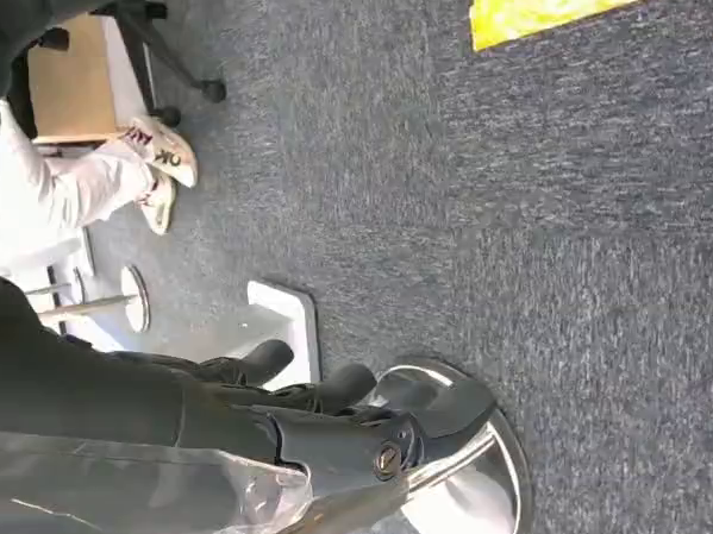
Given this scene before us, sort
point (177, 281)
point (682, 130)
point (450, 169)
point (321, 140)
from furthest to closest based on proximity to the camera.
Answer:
point (177, 281) > point (321, 140) > point (450, 169) > point (682, 130)

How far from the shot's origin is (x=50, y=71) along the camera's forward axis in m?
1.564

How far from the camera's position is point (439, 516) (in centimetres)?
96.9

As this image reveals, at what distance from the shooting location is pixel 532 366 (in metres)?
0.774

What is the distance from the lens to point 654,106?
581mm

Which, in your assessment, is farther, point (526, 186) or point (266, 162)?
point (266, 162)

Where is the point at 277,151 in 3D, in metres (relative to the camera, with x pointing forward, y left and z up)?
(1.241, 0.192, 0.280)

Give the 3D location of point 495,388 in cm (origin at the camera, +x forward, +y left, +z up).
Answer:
(83.6, -22.2, -19.5)

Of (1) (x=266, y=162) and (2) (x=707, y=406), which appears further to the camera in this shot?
(1) (x=266, y=162)

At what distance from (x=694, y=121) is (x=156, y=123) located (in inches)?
60.85

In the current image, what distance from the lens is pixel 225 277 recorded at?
5.427ft

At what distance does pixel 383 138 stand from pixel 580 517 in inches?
26.90

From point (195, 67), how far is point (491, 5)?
1053 millimetres

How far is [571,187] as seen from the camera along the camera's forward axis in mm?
673

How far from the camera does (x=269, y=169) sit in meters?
1.286

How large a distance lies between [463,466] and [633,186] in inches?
20.97

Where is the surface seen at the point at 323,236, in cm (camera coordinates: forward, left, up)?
(115.4, 7.6, 6.9)

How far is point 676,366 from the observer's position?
0.612m

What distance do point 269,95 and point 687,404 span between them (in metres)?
1.028

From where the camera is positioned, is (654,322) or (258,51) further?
(258,51)

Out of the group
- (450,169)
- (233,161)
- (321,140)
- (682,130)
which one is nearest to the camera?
(682,130)

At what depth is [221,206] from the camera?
1.571 m

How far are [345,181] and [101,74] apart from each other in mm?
1149
